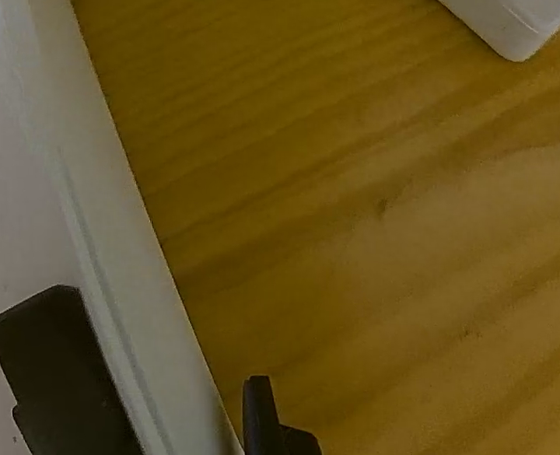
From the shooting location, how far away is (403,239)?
15.0cm

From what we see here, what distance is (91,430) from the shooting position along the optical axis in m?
0.110

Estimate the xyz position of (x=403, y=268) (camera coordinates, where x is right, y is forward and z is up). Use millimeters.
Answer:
(39, 149, -13)

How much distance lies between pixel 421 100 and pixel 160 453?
0.137 meters

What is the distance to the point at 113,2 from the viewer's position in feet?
0.522

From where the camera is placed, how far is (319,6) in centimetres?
16.1

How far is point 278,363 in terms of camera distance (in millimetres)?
143

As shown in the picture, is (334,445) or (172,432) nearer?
(172,432)

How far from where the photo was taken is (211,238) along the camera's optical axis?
5.80 inches

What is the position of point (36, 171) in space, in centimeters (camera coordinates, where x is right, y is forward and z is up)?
(-8.2, 14.9, 2.0)

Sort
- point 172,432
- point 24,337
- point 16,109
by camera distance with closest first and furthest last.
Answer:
point 172,432
point 24,337
point 16,109

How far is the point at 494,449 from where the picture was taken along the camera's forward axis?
141mm

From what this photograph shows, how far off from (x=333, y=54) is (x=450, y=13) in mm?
53

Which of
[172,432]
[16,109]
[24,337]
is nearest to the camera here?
[172,432]

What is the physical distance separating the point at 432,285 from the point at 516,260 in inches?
1.31

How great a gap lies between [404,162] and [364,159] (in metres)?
0.014

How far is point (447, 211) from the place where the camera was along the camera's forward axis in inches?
5.99

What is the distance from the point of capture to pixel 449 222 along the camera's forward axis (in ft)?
0.498

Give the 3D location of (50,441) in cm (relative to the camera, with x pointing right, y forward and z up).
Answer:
(-6.0, 10.9, -5.7)

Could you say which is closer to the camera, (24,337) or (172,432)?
(172,432)

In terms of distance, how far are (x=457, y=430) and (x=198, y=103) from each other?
0.451 feet

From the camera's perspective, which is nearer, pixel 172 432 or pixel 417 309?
pixel 172 432

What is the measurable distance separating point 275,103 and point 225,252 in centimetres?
5.1
